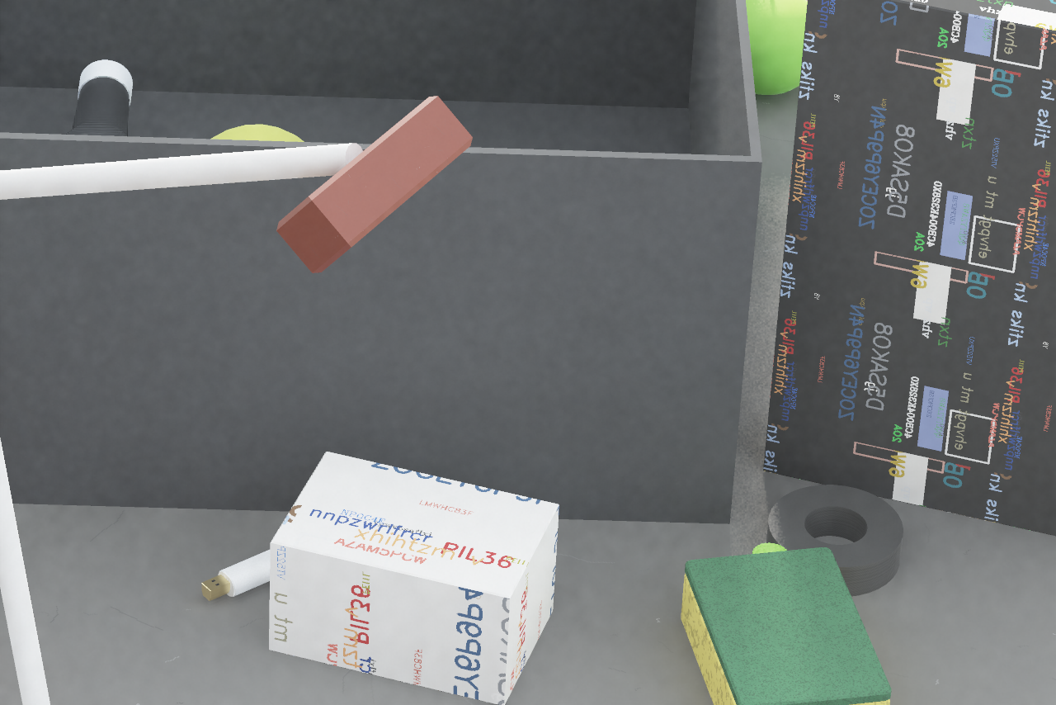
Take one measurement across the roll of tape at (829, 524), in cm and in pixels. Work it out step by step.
True size ~ 7.0 cm
Endpoints: (785, 496), (897, 567)
Size in the image = sqrt((897 - 785)**2 + (567 - 496)**2) = 133 px
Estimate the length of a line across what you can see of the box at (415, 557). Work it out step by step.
True size ~ 10.2 cm
Endpoints: (388, 677), (434, 476)
Size in the image = sqrt((434 - 388)**2 + (677 - 476)**2) = 206 px
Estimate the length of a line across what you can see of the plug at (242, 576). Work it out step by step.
True size ~ 3.7 cm
Endpoints: (203, 593), (269, 565)
Size in the image = sqrt((269 - 203)**2 + (593 - 565)**2) = 72 px
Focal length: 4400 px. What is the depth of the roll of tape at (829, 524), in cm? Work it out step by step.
Distance = focal length * true size / size in the image = 4400 * 7.0 / 133 = 231.6 cm
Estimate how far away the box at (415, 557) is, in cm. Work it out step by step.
Distance = focal length * true size / size in the image = 4400 * 10.2 / 206 = 217.9 cm
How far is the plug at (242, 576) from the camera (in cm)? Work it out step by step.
Distance = focal length * true size / size in the image = 4400 * 3.7 / 72 = 226.1 cm
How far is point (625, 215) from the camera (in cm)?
214.1
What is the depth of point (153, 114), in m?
2.540
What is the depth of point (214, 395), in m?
2.200
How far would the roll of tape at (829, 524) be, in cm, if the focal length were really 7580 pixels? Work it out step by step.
Distance = focal length * true size / size in the image = 7580 * 7.0 / 133 = 398.9 cm
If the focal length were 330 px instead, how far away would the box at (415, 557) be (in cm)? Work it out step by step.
Distance = focal length * true size / size in the image = 330 * 10.2 / 206 = 16.3 cm
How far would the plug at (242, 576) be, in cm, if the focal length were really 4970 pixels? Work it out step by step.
Distance = focal length * true size / size in the image = 4970 * 3.7 / 72 = 255.4 cm
